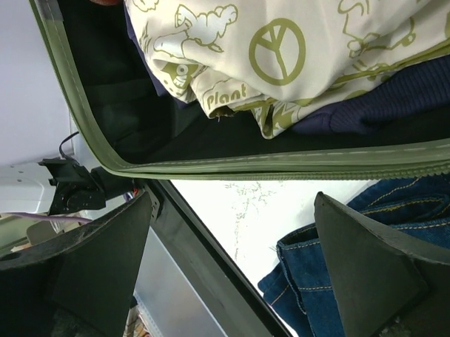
forward reach from the fingertips to the white printed fabric at (280, 51)	4.7 cm
remaining end effector advance to the jeans at (430, 208)	0.7 cm
